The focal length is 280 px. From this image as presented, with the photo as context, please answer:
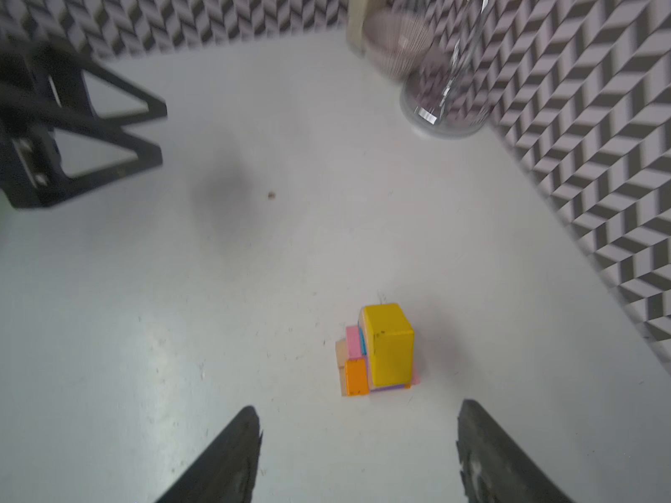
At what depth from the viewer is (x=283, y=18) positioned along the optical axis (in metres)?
0.563

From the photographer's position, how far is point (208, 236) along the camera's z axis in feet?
1.133

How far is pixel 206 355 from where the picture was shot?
0.286 meters

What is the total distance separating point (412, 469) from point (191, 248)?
323 mm

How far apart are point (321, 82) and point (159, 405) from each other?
48.9cm

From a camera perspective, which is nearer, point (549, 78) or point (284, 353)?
point (284, 353)

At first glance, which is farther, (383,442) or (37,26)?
(37,26)

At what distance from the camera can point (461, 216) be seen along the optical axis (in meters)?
0.387

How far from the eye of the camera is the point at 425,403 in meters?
0.280

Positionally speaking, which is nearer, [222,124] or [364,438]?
[364,438]

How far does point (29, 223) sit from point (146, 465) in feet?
0.994

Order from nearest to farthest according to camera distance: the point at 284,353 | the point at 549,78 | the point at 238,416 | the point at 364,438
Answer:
the point at 238,416, the point at 364,438, the point at 284,353, the point at 549,78

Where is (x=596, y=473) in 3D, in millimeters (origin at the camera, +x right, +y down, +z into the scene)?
(253, 202, 262)

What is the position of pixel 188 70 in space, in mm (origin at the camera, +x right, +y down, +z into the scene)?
(-248, -285, 483)

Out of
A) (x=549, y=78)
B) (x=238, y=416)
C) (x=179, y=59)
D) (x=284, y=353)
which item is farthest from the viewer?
(x=179, y=59)

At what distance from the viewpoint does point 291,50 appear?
0.524 meters

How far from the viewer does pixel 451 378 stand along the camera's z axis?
292 millimetres

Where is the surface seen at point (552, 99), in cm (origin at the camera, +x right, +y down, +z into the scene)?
(28.0, -18.4, 36.5)

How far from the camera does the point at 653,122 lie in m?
0.284

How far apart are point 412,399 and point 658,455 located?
253 millimetres

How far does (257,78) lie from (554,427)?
60.2cm

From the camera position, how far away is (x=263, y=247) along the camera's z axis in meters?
0.344

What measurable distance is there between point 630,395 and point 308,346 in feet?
1.163
